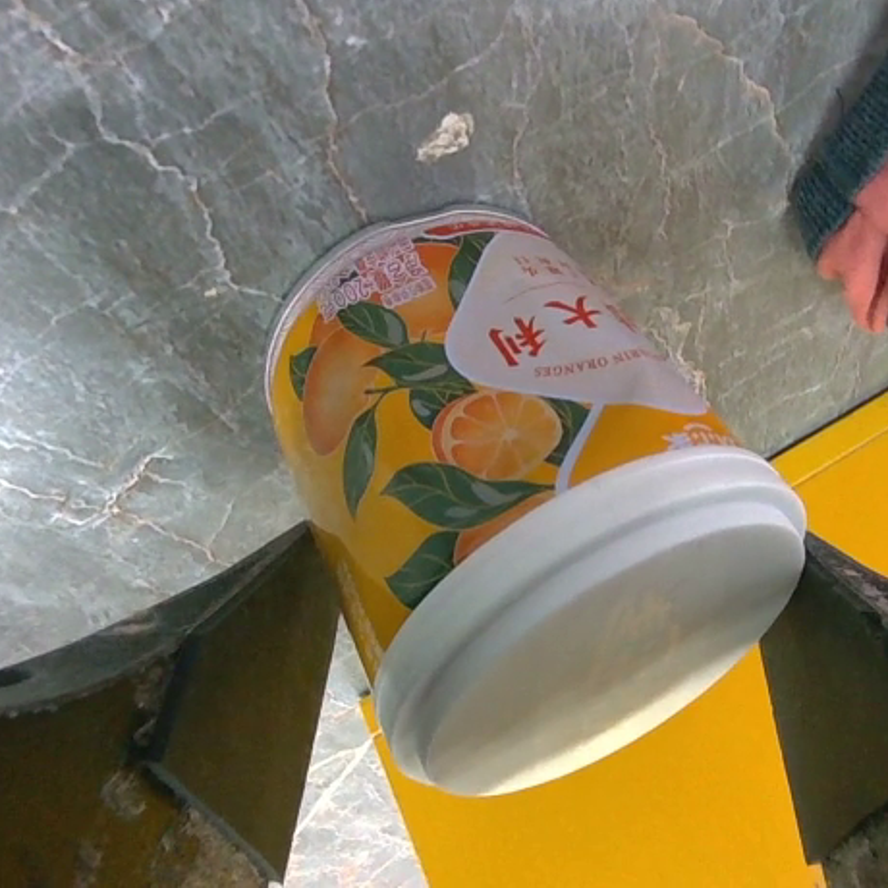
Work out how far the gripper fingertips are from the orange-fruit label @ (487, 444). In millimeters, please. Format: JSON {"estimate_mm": 60}
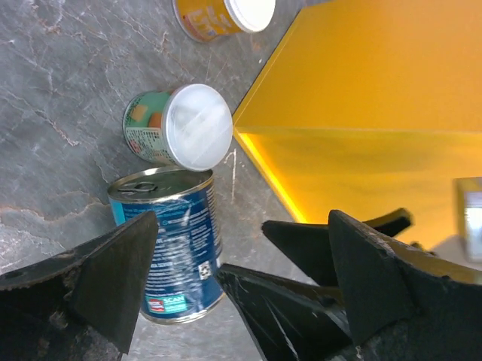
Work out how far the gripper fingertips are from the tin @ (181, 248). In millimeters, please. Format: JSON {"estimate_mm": 86}
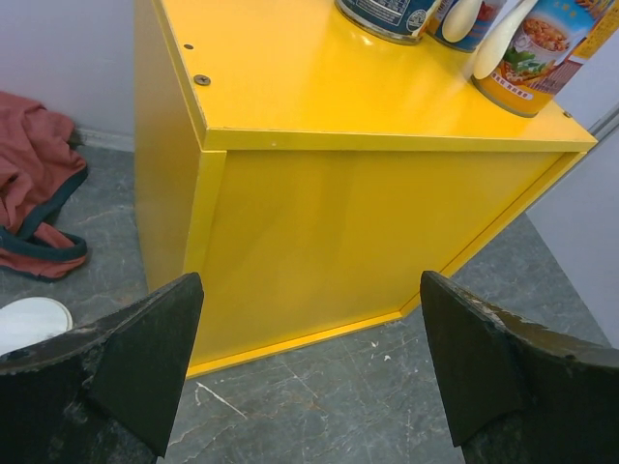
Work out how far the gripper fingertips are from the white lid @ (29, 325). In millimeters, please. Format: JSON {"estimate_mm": 322}
